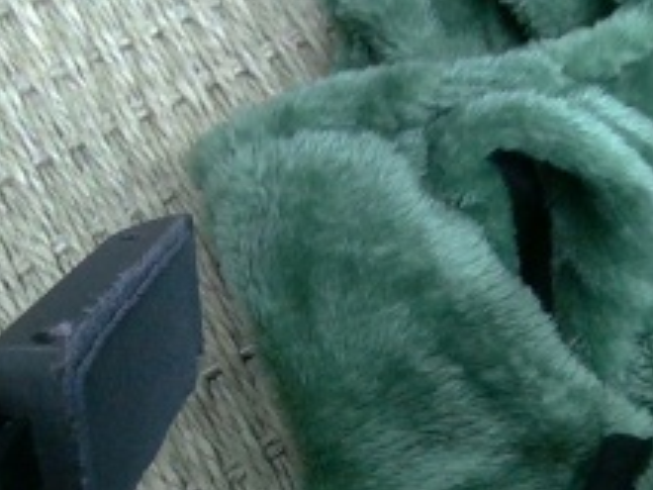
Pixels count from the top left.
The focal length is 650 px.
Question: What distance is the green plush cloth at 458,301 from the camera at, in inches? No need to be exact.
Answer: Roughly 5 in from the viewpoint.

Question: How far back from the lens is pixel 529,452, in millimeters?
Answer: It's 121 mm away.

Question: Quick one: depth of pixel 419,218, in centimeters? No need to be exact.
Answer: Around 13 cm.

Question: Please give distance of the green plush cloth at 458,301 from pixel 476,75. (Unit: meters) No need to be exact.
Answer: That's roughly 0.05 m.

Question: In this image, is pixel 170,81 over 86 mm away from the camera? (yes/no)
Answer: yes

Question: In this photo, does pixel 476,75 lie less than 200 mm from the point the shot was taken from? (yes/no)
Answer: yes

